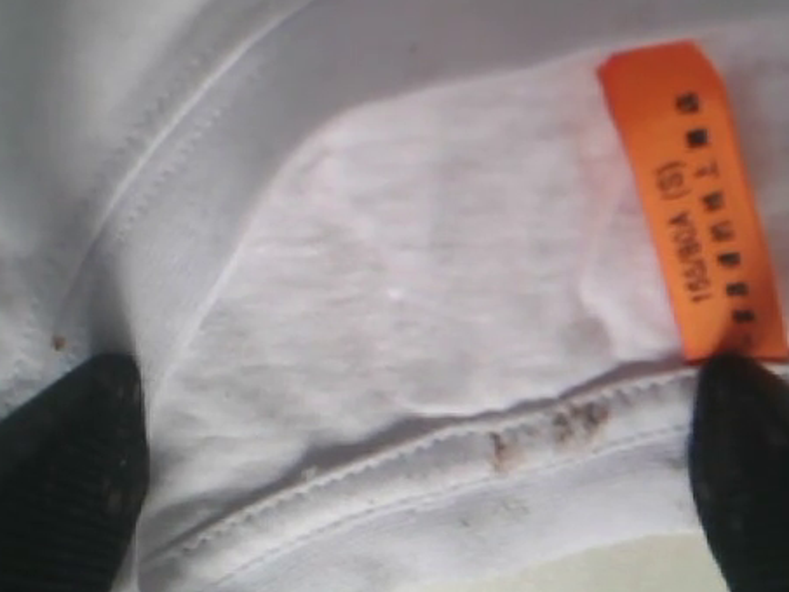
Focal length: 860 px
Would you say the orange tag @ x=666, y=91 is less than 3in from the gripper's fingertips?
yes
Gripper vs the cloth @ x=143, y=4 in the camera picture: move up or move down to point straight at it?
up
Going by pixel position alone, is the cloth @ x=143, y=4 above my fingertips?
yes
